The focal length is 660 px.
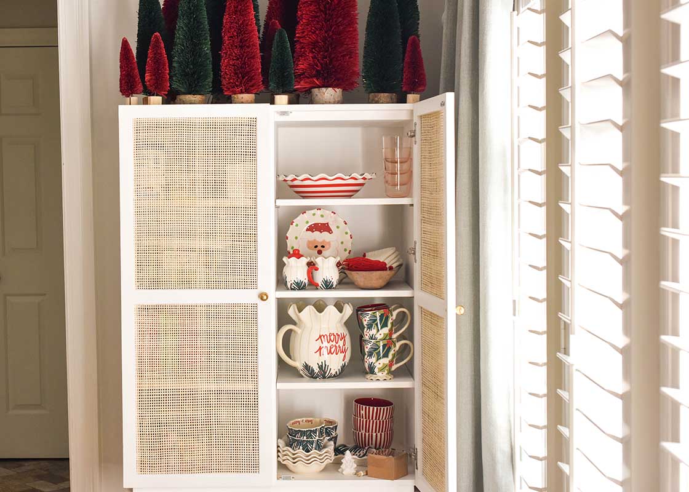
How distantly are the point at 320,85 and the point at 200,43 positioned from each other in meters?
0.40

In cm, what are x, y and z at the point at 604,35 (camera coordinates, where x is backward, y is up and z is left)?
(-106, 34, -42)

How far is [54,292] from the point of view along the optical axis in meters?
3.31

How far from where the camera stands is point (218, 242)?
2.03 m

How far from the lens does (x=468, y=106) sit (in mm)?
1933

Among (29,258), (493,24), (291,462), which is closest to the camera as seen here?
(493,24)

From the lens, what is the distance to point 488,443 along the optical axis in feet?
5.98

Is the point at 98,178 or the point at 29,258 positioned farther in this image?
the point at 29,258

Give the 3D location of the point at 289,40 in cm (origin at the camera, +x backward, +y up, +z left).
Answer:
(-230, 72, 19)

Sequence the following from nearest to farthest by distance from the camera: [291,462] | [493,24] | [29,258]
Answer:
[493,24]
[291,462]
[29,258]

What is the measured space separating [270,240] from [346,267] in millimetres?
297

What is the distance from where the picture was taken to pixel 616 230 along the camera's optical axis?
121 cm

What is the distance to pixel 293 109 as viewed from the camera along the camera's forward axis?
207 cm

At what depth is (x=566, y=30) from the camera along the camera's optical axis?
1.42 m

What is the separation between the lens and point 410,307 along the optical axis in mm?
2348

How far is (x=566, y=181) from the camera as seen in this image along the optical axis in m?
1.46

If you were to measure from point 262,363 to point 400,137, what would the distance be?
85cm

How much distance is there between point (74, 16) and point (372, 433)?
1.81 metres

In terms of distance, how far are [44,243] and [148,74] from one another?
1.61 metres

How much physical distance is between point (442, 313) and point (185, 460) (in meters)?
0.93

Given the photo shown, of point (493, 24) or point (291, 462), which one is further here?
point (291, 462)

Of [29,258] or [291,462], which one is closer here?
[291,462]

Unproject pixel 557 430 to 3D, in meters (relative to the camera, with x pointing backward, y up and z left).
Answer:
(-1.27, -0.36, -0.41)
